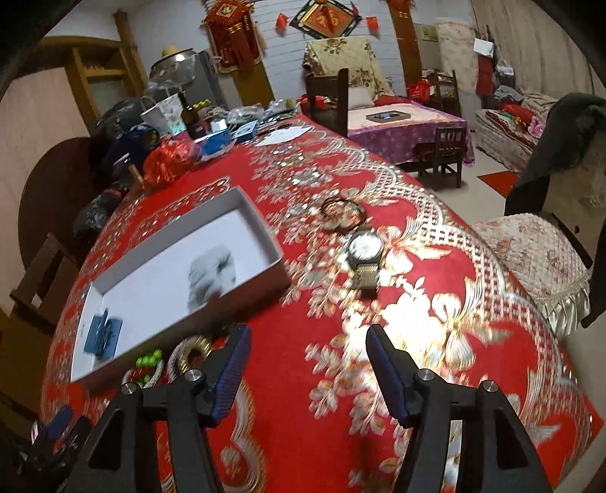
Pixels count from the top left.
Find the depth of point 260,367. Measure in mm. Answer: roughly 177 millimetres
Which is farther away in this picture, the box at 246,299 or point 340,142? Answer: point 340,142
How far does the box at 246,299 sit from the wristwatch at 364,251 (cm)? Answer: roughly 11.8 centimetres
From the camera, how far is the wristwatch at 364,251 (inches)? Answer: roughly 8.5 inches
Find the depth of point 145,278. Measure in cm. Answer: roughly 30.5 centimetres
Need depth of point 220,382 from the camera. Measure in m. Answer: roughly 0.074 metres
